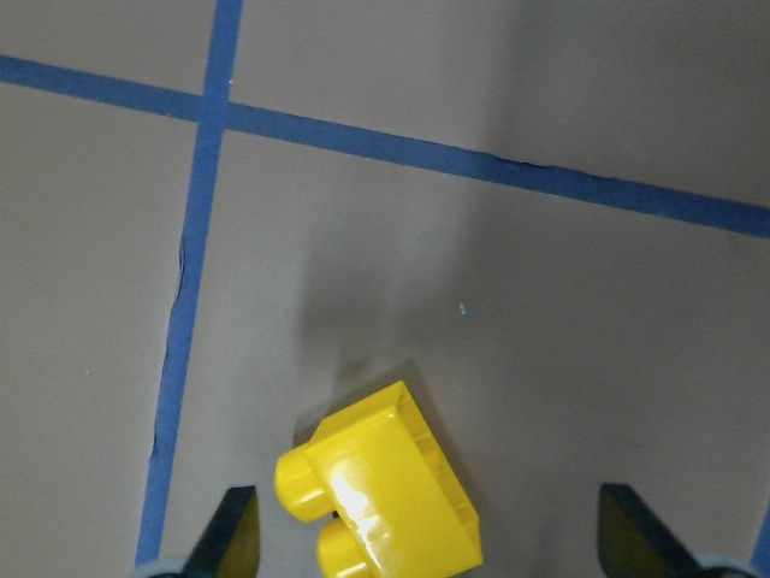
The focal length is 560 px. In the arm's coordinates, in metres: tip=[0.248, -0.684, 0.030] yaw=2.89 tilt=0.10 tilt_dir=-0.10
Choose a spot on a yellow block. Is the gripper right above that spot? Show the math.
Yellow block: at (378, 494)
Going straight down, the gripper lands at: (432, 476)
Gap right in the picture ≈ -0.016 m
Gap up in the picture ≈ -0.006 m
Picture right, in the arm's axes = (cos(yaw), sin(yaw)) = (cos(2.89), sin(2.89)) = (-0.969, 0.249)
Picture up, in the arm's axes = (-sin(yaw), cos(yaw)) = (-0.249, -0.969)
Move = gap right · picture right + gap up · picture up = -0.016 · (-0.969, 0.249) + (-0.006) · (-0.249, -0.969) = (0.017, 0.002) m
Target = tip + move = (0.248, -0.684) + (0.017, 0.002) = (0.265, -0.682) m
Length of the move = √(0.017² + 0.002²) = 0.017 m
Lined up (within 0.02 m)? 0.017 < 0.02, so yes
